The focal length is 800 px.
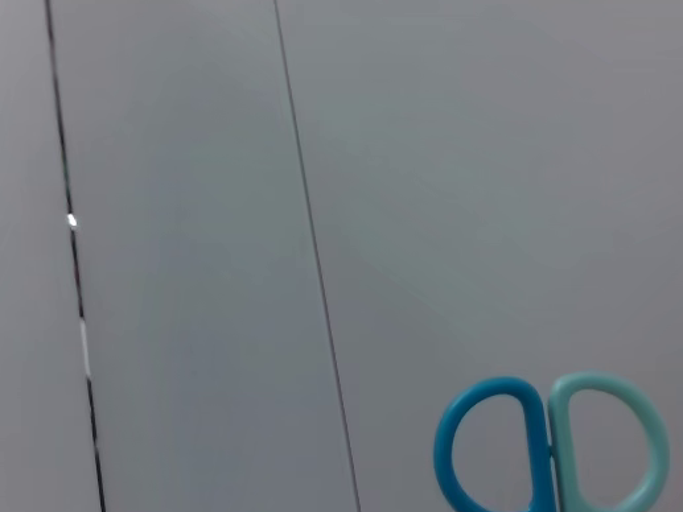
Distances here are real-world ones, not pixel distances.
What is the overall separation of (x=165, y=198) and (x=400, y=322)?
29.7cm

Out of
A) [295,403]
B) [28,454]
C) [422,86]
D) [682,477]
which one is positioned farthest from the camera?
[28,454]

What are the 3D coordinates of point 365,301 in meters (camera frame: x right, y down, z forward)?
(0.016, 0.030, 0.531)

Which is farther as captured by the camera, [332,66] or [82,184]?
[82,184]

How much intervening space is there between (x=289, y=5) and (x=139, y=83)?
20.9 cm

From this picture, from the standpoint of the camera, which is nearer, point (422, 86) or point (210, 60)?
point (422, 86)

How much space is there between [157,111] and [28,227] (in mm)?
207

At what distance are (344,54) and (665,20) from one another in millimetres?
224

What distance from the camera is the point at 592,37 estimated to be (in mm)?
414

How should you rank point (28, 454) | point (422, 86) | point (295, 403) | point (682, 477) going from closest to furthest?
point (682, 477) → point (422, 86) → point (295, 403) → point (28, 454)

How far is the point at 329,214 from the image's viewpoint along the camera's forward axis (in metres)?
0.56

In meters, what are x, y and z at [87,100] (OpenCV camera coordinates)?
(-0.249, -0.153, 0.797)

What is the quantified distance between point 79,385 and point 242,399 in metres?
0.26

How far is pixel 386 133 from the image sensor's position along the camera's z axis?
1.694 feet

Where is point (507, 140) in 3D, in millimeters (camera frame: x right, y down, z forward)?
(94, -65, 447)

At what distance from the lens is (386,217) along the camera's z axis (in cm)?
51.6

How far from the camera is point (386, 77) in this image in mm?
518

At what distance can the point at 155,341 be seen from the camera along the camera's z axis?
0.73 m

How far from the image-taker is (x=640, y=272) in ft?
1.28

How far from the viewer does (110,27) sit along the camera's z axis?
0.76 meters

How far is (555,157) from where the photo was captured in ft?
1.39

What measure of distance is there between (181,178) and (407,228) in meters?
0.27
